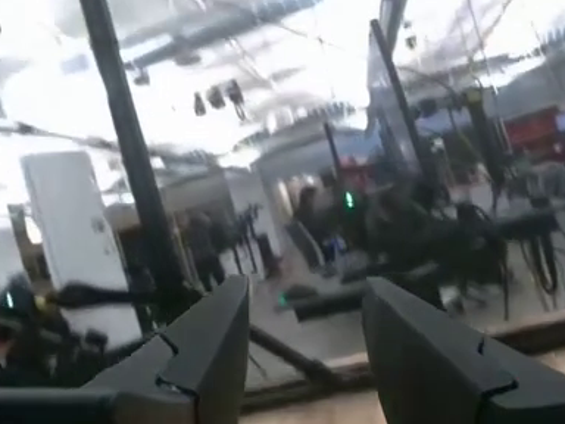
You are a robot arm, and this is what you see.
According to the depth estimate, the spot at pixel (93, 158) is 4.71 m from the camera.
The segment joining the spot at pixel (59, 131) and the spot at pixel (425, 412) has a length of 5.16 m.
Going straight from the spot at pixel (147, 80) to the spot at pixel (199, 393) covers 5.18 m.
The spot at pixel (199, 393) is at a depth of 0.06 m.
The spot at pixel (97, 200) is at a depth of 4.65 m.
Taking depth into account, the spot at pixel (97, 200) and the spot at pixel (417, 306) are 4.92 m apart.
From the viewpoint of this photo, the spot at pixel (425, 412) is 0.08 m away.
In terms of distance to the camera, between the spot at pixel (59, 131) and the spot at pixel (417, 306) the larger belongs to the spot at pixel (59, 131).
